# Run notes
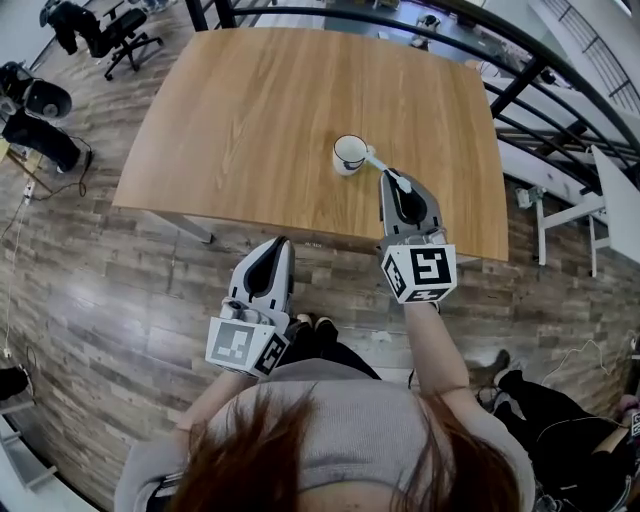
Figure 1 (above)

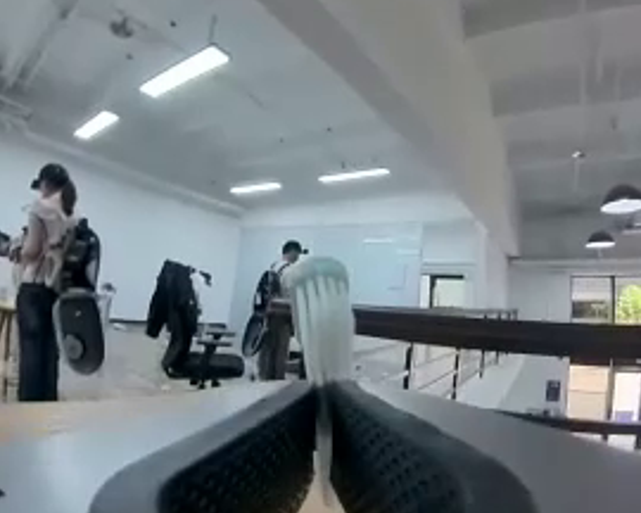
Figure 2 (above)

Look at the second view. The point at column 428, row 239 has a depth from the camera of 654 centimeters.
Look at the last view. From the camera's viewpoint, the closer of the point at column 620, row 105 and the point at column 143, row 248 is the point at column 620, row 105.
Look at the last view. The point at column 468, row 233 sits 619 centimeters from the camera.
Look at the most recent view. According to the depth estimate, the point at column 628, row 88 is 342 centimeters from the camera.
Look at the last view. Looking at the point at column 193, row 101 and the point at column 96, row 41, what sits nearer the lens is the point at column 96, row 41.
